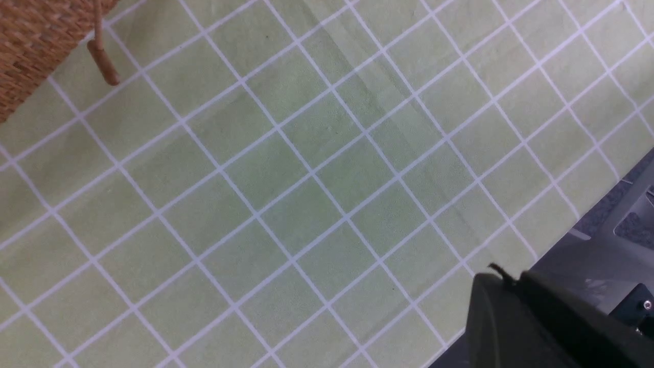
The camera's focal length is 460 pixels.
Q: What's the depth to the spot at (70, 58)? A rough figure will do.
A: around 29 centimeters
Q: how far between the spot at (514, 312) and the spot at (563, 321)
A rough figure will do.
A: around 1 centimeter
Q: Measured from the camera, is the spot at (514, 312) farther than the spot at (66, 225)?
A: no
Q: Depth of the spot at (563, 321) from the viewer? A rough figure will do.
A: around 9 centimeters
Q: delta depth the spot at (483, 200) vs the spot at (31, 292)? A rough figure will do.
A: around 7 centimeters
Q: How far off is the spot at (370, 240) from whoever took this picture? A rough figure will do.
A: around 32 centimeters
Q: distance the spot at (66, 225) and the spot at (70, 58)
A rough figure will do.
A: around 10 centimeters
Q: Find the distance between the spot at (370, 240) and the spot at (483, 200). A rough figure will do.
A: around 9 centimeters
